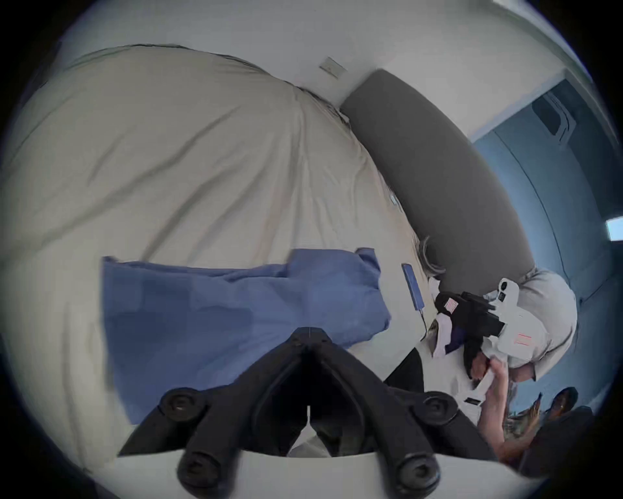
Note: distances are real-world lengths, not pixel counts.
Work out how far the spot at (308, 317) is from the spot at (442, 223).
78.4 cm.

Which is closest to the camera between the spot at (233, 155) and the spot at (468, 276)?
The spot at (233, 155).

The spot at (442, 223) and the spot at (158, 257): which one is nearer to the camera?
The spot at (158, 257).

Please report the distance between the lens and the spot at (288, 93).
71.6 cm.

